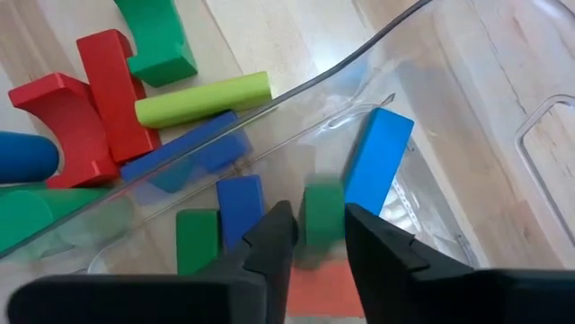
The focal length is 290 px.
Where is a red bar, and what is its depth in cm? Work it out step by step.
Position in the image: (104, 49)
Edge pixels: (99, 32), (138, 156)
Apparent size = √((138 − 99)² + (156 − 32)²) = 130 px
Real size ≈ 7.6 cm
Depth = focal length × real size / apparent size = 290 × 7.6 / 130 = 17.0 cm
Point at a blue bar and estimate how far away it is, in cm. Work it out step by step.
Position in the image: (382, 144)
Edge pixels: (355, 151), (397, 168)
Apparent size = √((397 − 355)² + (168 − 151)²) = 45 px
Real size ≈ 2.5 cm
Depth = focal length × real size / apparent size = 290 × 2.5 / 45 = 16.1 cm
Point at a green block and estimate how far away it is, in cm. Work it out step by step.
Position in the image: (196, 220)
Edge pixels: (176, 242), (219, 242)
Apparent size = 219 − 176 = 43 px
Real size ≈ 2.5 cm
Depth = focal length × real size / apparent size = 290 × 2.5 / 43 = 16.9 cm
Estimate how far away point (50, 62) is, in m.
0.18
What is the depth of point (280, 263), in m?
0.08
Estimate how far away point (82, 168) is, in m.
0.15
